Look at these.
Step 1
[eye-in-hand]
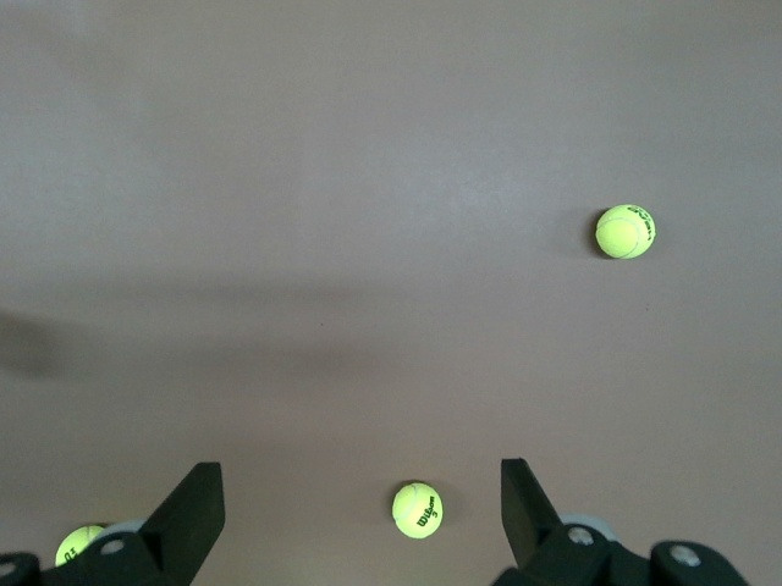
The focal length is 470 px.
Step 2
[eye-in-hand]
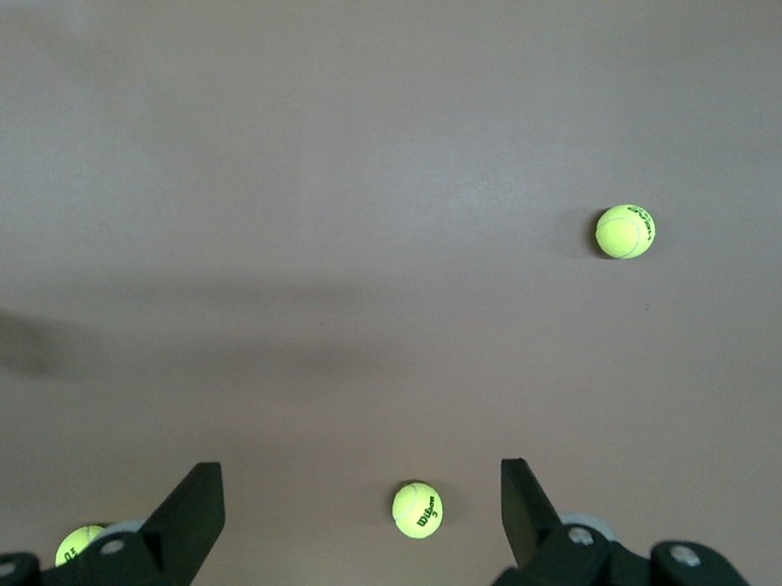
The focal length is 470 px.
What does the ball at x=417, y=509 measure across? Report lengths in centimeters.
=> 6.9 cm
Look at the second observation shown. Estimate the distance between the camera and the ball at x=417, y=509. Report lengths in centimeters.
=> 60.8 cm
